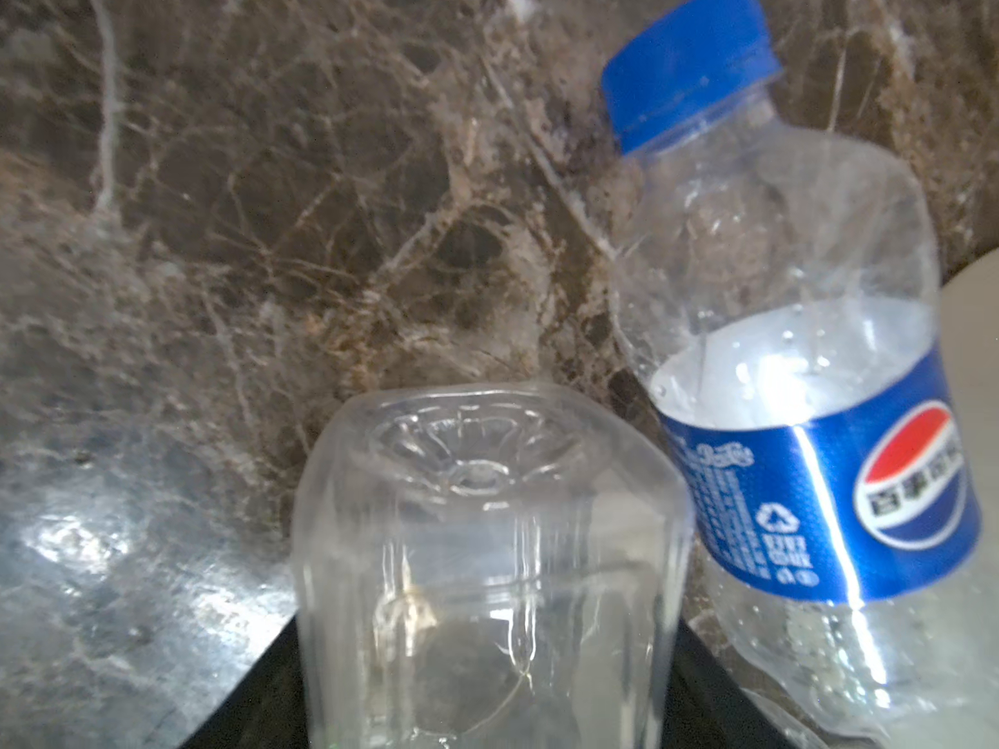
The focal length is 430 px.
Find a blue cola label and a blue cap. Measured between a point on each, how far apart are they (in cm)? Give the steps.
Blue cola label: at (834, 503), depth ≈ 8.2 cm
Blue cap: at (701, 54), depth ≈ 7.9 cm
Difference across the image ≈ 8.2 cm
Depth difference = 8.2 - 7.9 = 0.3 cm
Distance = √(difference across the image² + depth difference²) = √(8.2² + 0.3²) = 8.2 cm
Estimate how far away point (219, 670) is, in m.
0.102
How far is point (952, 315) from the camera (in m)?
0.151
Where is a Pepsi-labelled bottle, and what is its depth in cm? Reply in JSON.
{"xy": [778, 261], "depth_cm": 7.8}
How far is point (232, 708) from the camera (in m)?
0.062
